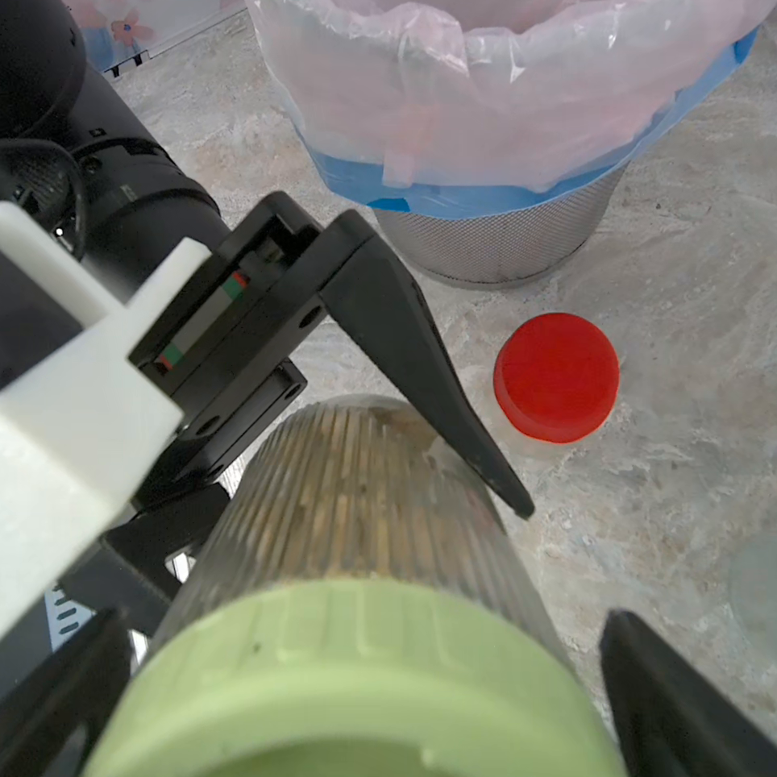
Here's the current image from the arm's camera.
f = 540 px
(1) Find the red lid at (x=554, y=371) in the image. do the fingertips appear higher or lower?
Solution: lower
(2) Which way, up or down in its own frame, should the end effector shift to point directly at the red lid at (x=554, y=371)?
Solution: down
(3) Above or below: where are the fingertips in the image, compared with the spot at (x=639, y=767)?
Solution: above
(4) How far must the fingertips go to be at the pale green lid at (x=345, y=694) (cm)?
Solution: about 3.8cm
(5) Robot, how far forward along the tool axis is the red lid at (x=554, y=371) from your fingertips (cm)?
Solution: about 21.2cm
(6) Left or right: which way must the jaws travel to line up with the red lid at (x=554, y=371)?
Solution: right
